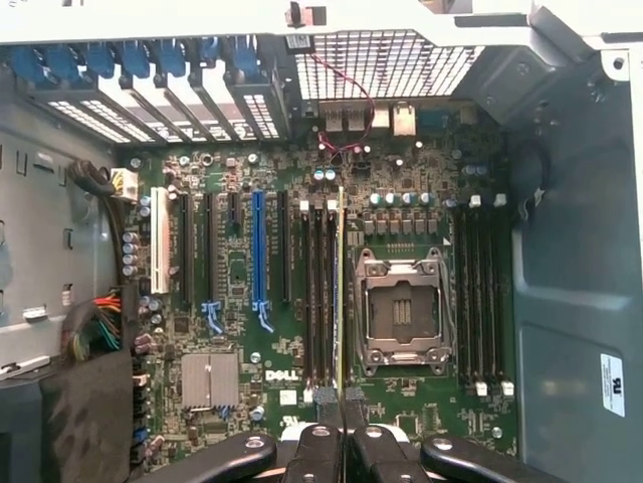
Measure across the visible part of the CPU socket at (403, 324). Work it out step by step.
Physical size: about 8.4 cm
Edge pixels: (403, 260), (404, 365)
Size in pixels = sqrt((404 - 403)^2 + (365 - 260)^2) = 105 px
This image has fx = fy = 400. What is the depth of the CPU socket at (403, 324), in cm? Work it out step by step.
Depth = focal length * physical size / size in pixels = 400 * 8.4 / 105 = 32.0 cm
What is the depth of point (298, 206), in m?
0.33
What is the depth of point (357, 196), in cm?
32.9
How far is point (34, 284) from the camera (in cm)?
24.1
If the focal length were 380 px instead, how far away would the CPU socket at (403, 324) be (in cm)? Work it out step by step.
Depth = focal length * physical size / size in pixels = 380 * 8.4 / 105 = 30.4 cm
